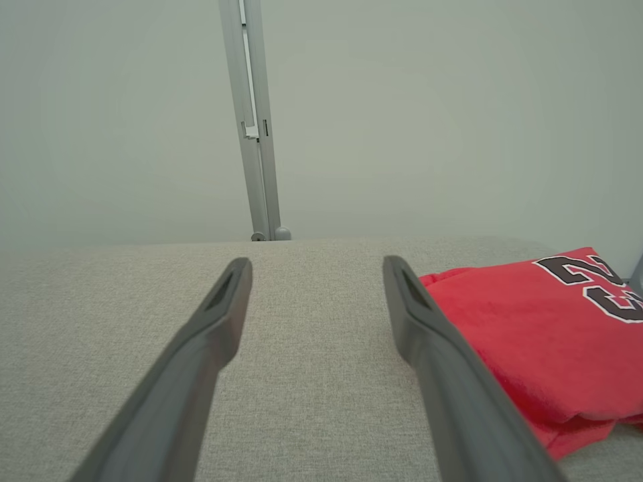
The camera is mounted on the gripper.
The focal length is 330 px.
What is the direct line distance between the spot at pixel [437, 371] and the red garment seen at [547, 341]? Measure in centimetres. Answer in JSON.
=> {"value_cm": 22.3}
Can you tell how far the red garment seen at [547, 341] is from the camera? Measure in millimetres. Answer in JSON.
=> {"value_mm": 243}
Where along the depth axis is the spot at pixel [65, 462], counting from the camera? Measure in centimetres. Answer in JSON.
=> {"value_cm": 22.2}
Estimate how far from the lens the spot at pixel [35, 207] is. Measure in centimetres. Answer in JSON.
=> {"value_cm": 79.6}
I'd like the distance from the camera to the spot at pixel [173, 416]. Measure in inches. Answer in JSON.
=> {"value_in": 2.4}
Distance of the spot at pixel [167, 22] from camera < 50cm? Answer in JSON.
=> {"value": false}
